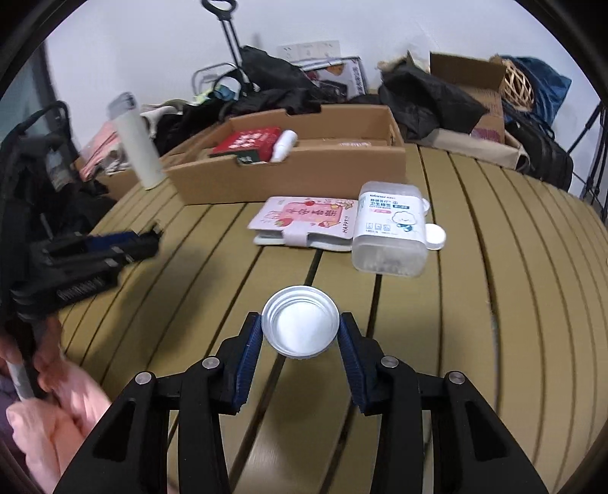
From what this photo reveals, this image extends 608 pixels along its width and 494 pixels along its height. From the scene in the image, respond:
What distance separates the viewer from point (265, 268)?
0.718ft

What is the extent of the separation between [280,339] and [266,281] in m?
0.10

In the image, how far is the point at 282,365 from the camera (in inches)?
6.26

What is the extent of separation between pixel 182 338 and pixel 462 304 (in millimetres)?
246

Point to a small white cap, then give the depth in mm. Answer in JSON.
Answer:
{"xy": [435, 235], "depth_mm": 201}

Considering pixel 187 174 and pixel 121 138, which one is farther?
pixel 121 138

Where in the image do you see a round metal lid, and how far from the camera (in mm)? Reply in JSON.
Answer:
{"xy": [300, 321], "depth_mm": 115}

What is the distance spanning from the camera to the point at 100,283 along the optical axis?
10.5 centimetres

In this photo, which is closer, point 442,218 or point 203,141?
point 442,218

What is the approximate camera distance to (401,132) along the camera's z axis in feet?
1.18

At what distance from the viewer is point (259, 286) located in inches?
8.10

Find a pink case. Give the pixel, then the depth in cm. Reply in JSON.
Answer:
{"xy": [304, 222], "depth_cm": 21.9}

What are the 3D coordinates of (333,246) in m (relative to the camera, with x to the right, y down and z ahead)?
(0.030, -0.011, 0.212)

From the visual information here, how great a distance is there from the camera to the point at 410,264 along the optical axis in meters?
0.17

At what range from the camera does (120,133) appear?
31.3 centimetres

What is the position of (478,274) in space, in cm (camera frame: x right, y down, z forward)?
(17.0, 1.6, 17.5)

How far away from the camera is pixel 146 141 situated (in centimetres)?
35.9

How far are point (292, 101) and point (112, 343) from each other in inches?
23.06

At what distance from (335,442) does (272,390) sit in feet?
0.19

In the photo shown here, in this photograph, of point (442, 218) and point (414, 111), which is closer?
point (442, 218)
